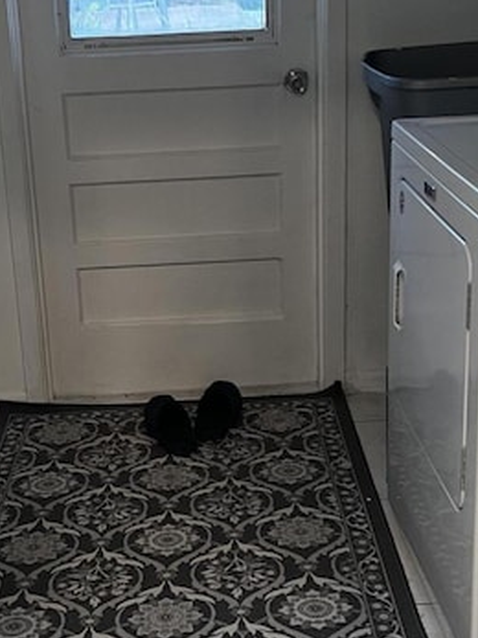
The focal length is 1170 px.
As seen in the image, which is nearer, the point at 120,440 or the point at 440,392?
the point at 440,392

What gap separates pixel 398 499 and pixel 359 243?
2.83 ft

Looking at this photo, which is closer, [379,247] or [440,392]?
[440,392]

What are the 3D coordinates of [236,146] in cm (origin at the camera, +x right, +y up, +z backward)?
(-1, 47, -322)

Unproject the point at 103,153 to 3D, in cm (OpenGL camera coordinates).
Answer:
(-37, 45, -320)

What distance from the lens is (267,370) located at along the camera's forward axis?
3.45 metres

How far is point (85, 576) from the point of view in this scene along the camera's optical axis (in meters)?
2.54

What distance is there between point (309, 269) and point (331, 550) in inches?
39.1

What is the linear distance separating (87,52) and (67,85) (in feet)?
0.34

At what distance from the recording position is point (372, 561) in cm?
255

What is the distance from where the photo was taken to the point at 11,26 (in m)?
3.04

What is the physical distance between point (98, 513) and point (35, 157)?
1010mm

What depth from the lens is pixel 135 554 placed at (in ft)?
8.57

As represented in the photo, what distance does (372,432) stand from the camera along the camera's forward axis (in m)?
3.18

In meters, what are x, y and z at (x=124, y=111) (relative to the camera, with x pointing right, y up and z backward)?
(-0.31, 0.56, -3.17)

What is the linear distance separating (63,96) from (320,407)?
3.66 feet

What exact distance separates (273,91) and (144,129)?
36 centimetres

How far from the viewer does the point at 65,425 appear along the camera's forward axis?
3252 millimetres

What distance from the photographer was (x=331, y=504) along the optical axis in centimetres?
279

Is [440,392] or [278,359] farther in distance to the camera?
[278,359]

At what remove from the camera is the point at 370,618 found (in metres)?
2.35
